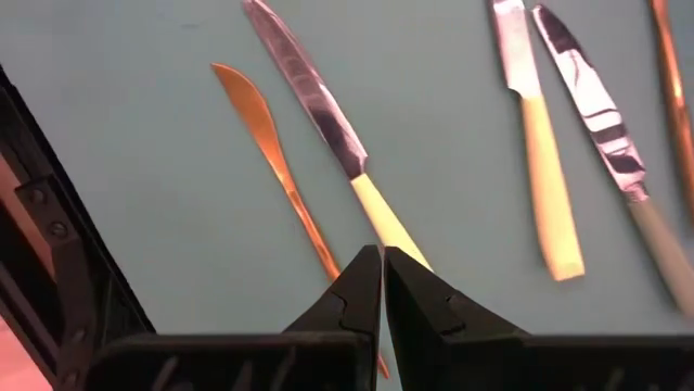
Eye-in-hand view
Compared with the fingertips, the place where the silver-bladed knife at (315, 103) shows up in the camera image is higher.
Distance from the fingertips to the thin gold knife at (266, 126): 12 centimetres.
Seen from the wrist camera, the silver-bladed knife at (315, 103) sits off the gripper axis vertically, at 4 centimetres up.
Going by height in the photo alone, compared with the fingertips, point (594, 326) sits lower.
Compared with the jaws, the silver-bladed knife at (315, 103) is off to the left.
